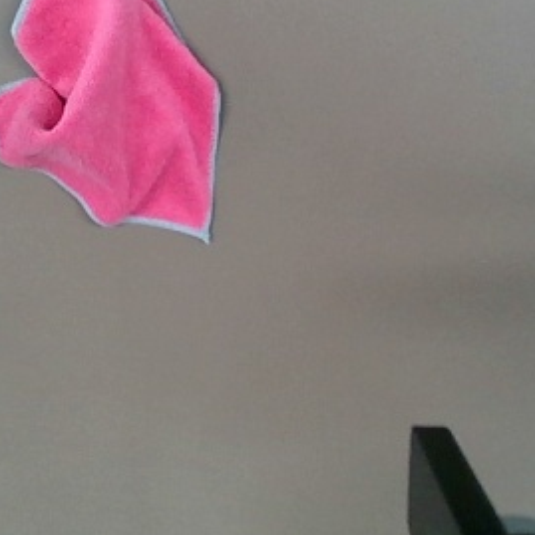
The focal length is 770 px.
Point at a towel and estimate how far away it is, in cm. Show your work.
Location: (114, 118)
Edge pixels: (8, 83), (220, 101)
Span in pixels = √((220 − 8)² + (101 − 83)²) = 213 px
Real span ≈ 15.8 cm
Distance from the camera = focal length × real span / span in pixels = 770 × 15.8 / 213 = 57.1 cm
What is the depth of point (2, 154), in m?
0.575
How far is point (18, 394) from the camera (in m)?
0.621
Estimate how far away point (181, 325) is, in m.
0.610
